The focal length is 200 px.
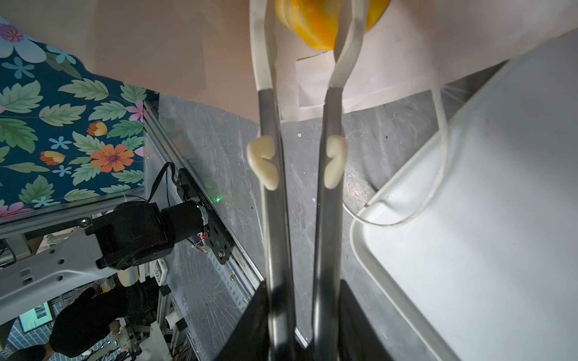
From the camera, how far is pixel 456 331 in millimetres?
163

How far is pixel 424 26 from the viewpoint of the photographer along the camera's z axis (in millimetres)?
139

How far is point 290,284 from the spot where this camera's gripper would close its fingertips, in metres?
0.025

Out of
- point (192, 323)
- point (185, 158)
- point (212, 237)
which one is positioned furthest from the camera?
point (192, 323)

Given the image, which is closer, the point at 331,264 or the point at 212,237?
the point at 331,264

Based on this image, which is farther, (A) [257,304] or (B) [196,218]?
(B) [196,218]

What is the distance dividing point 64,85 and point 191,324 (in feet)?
2.146

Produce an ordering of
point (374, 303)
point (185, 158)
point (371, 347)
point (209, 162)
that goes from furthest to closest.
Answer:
1. point (185, 158)
2. point (209, 162)
3. point (374, 303)
4. point (371, 347)

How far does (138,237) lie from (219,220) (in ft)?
0.396

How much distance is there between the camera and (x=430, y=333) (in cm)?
17.3

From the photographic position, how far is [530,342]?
5.34 inches

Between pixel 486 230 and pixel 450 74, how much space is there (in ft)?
0.335

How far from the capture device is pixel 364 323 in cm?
6.8

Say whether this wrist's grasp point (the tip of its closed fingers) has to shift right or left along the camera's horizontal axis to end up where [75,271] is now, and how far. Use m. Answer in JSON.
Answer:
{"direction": "left", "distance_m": 0.287}

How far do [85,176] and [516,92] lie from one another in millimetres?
814

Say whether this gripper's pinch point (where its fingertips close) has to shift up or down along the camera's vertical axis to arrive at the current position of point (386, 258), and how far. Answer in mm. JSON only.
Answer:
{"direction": "down", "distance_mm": 22}

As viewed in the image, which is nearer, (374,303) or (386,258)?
(386,258)

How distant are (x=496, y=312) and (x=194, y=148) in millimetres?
454

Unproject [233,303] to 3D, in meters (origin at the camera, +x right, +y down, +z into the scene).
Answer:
(-0.139, 0.241, 0.405)

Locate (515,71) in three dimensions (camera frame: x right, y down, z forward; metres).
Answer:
(0.119, -0.055, 0.113)

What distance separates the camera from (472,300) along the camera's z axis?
5.98 inches

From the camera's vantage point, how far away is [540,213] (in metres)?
0.121

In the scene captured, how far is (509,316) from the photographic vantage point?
140mm

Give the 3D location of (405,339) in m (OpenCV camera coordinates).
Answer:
(0.099, 0.150, 0.196)

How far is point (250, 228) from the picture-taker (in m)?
0.325

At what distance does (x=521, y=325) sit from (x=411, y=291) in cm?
6.7

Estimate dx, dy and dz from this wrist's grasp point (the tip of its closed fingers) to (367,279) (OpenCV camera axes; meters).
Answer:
(0.068, 0.052, 0.116)
